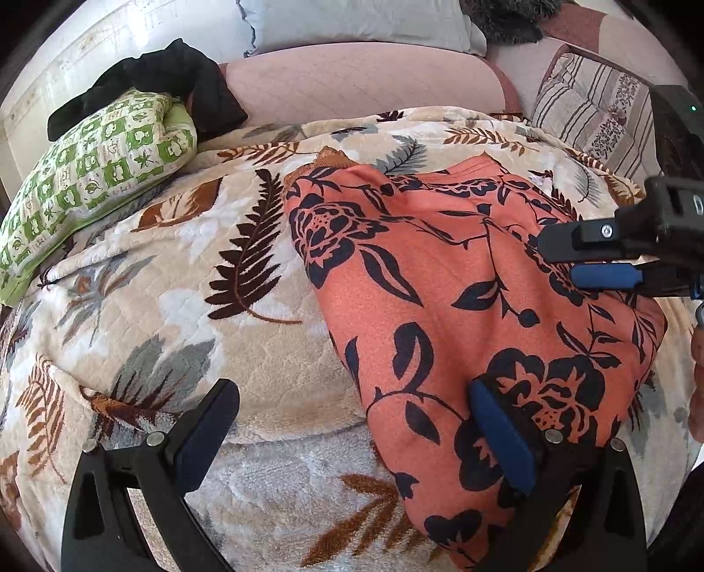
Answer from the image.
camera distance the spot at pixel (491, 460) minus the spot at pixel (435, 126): -13 in
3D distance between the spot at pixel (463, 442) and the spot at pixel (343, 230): 5 in
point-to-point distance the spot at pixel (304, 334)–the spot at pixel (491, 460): 5 in
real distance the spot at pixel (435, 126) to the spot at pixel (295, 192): 15 in
